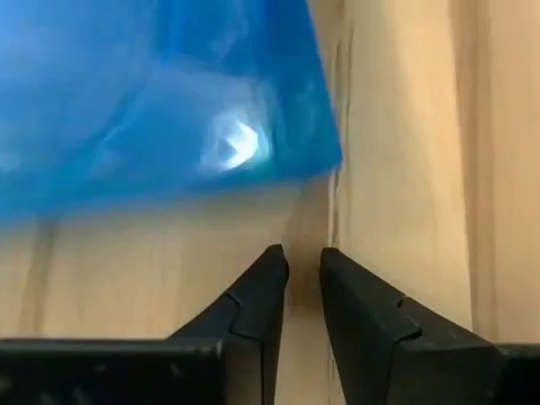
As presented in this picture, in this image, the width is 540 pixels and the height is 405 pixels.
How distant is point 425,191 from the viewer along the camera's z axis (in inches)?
4.44

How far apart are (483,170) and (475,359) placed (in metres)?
0.089

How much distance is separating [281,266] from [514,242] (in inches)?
2.92

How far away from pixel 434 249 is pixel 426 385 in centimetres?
6.7

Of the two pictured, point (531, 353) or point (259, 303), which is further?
point (259, 303)

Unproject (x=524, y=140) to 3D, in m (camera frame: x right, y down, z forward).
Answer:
(0.081, -0.020, 0.113)

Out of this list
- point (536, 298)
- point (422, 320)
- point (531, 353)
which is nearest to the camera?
point (531, 353)

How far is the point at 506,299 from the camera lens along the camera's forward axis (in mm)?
107

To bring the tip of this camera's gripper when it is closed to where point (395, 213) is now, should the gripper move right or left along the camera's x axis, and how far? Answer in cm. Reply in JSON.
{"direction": "right", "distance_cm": 2.7}

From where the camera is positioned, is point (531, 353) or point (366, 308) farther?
point (366, 308)

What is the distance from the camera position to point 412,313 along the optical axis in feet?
0.221

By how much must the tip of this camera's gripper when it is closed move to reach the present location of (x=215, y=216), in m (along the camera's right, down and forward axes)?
(-0.029, -0.016, 0.008)

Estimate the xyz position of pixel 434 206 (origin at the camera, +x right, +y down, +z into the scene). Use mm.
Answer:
(51, 1, 112)

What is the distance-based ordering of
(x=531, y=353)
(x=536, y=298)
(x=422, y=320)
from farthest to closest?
(x=536, y=298) > (x=422, y=320) > (x=531, y=353)

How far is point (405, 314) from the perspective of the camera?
67 millimetres

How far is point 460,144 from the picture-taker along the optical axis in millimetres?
114

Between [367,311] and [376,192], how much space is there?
0.052 metres

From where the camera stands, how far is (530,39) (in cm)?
11.7

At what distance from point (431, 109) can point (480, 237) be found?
0.043 m

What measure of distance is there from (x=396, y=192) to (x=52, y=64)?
4.74 inches

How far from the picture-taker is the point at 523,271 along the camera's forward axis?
0.109m

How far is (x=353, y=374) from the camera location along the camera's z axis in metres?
0.078

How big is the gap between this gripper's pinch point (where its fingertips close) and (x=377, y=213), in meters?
0.028

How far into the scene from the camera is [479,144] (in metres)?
0.114

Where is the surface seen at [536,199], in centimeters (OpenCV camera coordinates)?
(8.3, -0.1, 11.1)

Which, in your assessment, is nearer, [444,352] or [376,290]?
[444,352]
